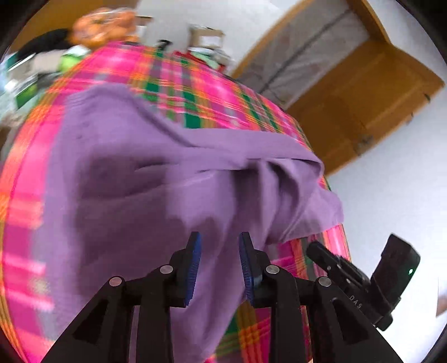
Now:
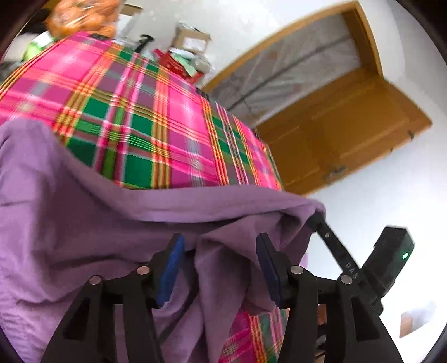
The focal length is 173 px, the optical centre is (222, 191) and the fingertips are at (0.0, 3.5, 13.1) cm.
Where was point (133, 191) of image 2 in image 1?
[193, 128]
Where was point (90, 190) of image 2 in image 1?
[165, 126]
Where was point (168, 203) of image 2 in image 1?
[218, 136]
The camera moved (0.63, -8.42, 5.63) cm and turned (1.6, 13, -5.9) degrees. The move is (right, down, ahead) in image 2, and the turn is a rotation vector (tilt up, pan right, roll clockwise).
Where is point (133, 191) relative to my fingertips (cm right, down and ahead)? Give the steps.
In image 1: (193, 128)
Lens distortion: too large to triangulate
Depth ≈ 14.7 cm
Right of the camera ≈ -8.3 cm
Down from the camera ≈ 0.0 cm
Offset = (right, down, depth) - fingertips = (-8.3, 0.0, 14.7) - (0.0, 3.5, 13.1) = (-8.3, -3.5, 1.6) cm
Would the fingertips close on that exact spot? no
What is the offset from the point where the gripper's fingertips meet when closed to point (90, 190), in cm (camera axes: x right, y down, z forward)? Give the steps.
In image 1: (165, 126)
Lens distortion: too large to triangulate
Depth ≈ 11.5 cm
Right of the camera ≈ -11.1 cm
Down from the camera ≈ -0.1 cm
Offset = (right, down, depth) - fingertips = (-11.1, -0.1, 11.5) - (0.0, 3.5, 13.1) = (-11.1, -3.6, -1.6) cm
Would the fingertips close on that exact spot? no
